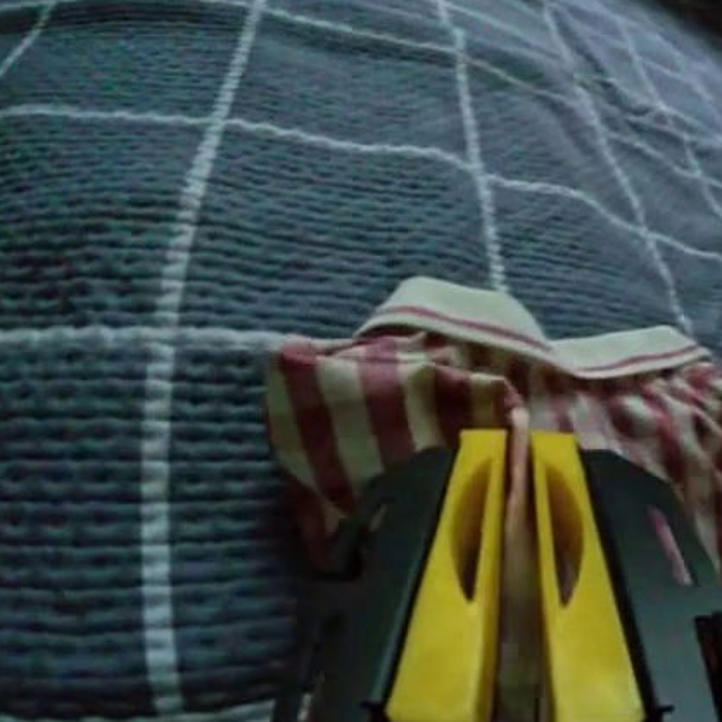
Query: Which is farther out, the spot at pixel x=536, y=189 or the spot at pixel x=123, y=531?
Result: The spot at pixel x=536, y=189.
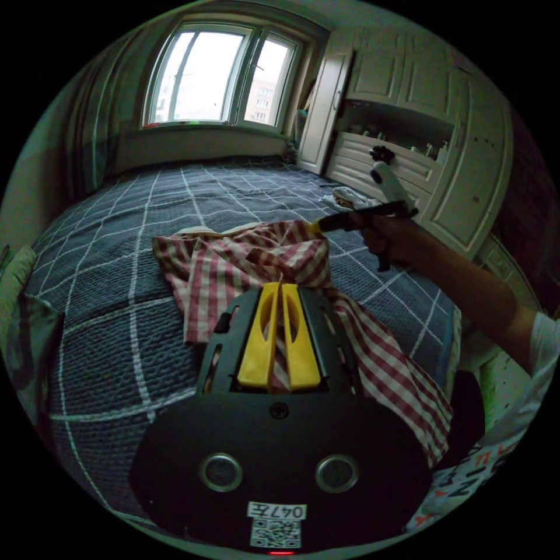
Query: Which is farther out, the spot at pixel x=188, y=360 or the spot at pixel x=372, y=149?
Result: The spot at pixel x=372, y=149.
